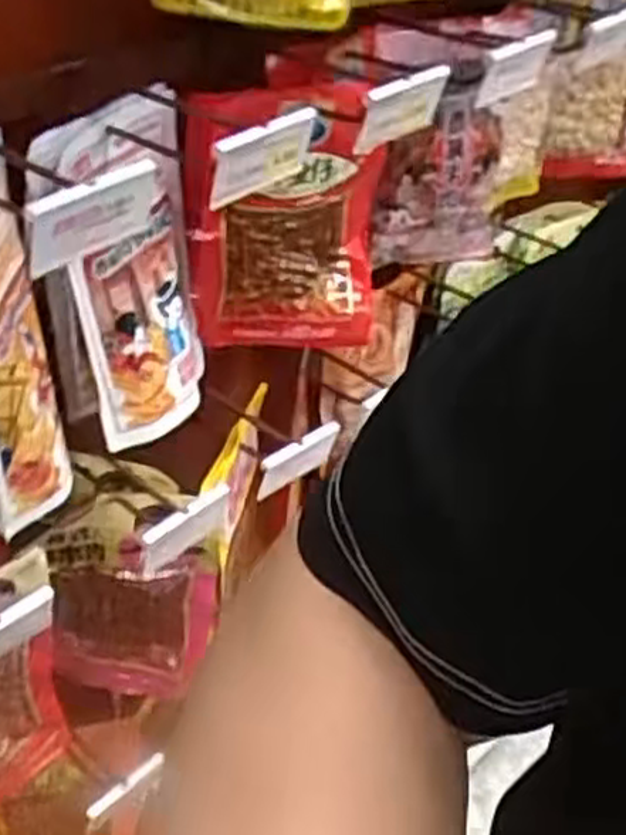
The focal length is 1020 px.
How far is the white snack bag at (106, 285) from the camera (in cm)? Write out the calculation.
Edge pixels: (95, 111), (134, 447)
True span ≈ 25.6 cm
Span in pixels = √((134 − 95)² + (447 − 111)²) = 338 px
Distance from the camera = focal length × true span ÷ span in pixels = 1020 × 25.6 ÷ 338 = 77.3 cm
